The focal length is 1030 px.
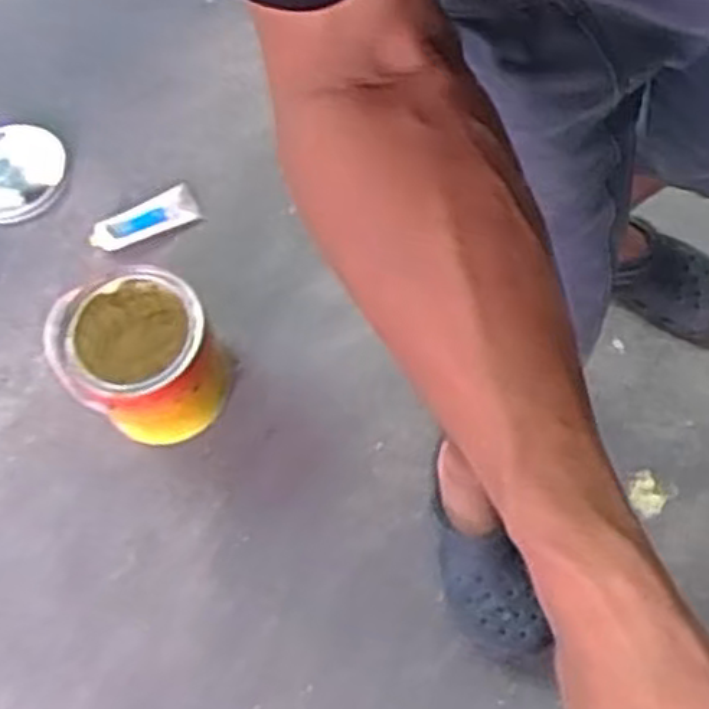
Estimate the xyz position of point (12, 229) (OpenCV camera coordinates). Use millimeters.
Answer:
(-459, -169, 1409)

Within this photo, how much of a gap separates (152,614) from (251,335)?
35.4cm

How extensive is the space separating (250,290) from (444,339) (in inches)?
38.63

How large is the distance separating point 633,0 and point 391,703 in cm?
80.5

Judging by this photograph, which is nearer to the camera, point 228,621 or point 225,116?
point 228,621

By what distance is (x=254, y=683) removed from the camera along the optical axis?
113.0 centimetres

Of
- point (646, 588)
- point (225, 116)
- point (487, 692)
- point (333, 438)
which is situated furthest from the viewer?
point (225, 116)

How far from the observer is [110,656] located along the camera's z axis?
115.9cm

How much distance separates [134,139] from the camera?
1.476 metres

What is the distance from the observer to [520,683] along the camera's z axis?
1.105m

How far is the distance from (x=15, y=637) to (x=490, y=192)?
977 millimetres

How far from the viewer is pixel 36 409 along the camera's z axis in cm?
129.7

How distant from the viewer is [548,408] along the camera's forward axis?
1.151 feet

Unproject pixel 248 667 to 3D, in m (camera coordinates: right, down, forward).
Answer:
(-0.114, 0.340, 1.137)

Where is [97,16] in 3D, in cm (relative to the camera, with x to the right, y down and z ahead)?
(-41.5, -54.7, 167.2)

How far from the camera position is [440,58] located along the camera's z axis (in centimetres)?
38.8

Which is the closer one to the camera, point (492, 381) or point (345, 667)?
point (492, 381)

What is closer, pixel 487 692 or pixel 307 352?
pixel 487 692

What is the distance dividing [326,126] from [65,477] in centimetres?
96.6

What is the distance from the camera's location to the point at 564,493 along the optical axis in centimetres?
34.0

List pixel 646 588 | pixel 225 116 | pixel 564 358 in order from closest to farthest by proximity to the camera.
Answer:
pixel 646 588 → pixel 564 358 → pixel 225 116

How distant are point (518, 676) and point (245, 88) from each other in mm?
908

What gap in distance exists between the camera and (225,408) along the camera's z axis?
1.267 metres
